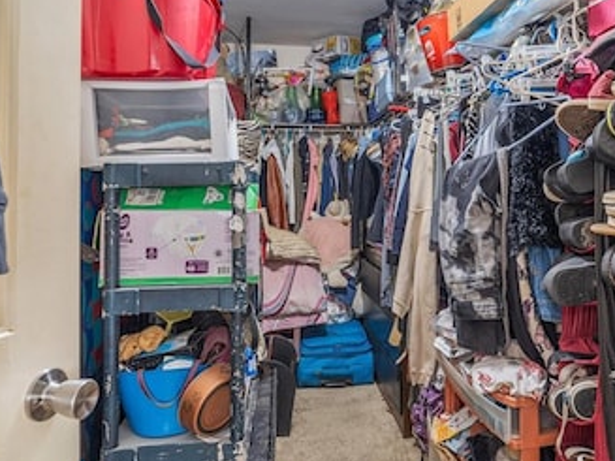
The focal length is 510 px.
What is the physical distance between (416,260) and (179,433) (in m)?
1.10

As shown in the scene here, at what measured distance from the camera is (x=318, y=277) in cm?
329

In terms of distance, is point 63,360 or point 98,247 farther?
point 98,247

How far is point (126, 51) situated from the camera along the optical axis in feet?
4.69

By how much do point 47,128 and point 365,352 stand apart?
2.92 meters

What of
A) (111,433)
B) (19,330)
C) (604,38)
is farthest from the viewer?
(111,433)

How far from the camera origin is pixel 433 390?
2135 millimetres

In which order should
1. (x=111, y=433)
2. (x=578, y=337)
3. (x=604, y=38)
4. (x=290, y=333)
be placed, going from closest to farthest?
(x=604, y=38) → (x=578, y=337) → (x=111, y=433) → (x=290, y=333)

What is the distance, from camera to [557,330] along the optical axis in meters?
1.38

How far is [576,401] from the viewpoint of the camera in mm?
1218

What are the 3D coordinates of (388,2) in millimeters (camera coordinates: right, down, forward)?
(537, -1489, 3185)

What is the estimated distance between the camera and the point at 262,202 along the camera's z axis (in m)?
3.74

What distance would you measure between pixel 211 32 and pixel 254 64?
2642 mm

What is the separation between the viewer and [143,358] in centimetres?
169

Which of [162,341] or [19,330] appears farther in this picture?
[162,341]

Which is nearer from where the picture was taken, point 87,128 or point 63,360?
point 63,360

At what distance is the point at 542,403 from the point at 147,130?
4.44 feet

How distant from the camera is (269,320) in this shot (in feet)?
10.6

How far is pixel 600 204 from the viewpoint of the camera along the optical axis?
106 centimetres

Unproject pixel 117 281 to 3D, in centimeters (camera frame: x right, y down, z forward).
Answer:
(-55, 14, 157)

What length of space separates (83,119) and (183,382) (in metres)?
0.84

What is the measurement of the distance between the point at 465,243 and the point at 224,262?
72 cm

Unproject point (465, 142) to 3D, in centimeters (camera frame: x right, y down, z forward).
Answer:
(61, -34, 188)
